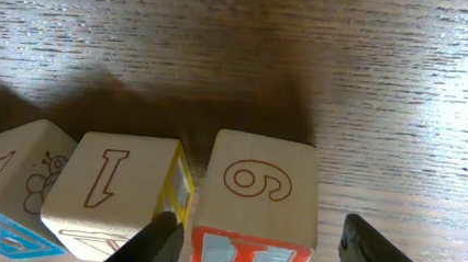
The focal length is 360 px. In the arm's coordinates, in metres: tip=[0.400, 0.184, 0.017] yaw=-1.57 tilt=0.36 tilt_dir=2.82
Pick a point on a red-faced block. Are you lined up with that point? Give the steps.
Red-faced block: pixel (256, 195)
Where the gripper would land: (257, 231)
Offset right in the picture ~ 0.000 m
Offset up in the picture ~ 0.012 m
Picture right, in the arm's axes = (cos(yaw), sin(yaw)) = (cos(-1.57), sin(-1.57)) = (0.001, -1.000)
Picture up, in the arm's axes = (-sin(yaw), cos(yaw)) = (1.000, 0.001)
Move = offset right * picture right + offset up * picture up = 0.000 * (0.001, -1.000) + 0.012 * (1.000, 0.001) = (0.012, 0.000) m
Goal = tip + move = (0.400, 0.184) + (0.012, 0.000) = (0.412, 0.184) m
Distance to move = sqrt(0.012**2 + 0.000**2) = 0.012 m
Lined up (within 0.02 m)? 0.012 < 0.02, so yes
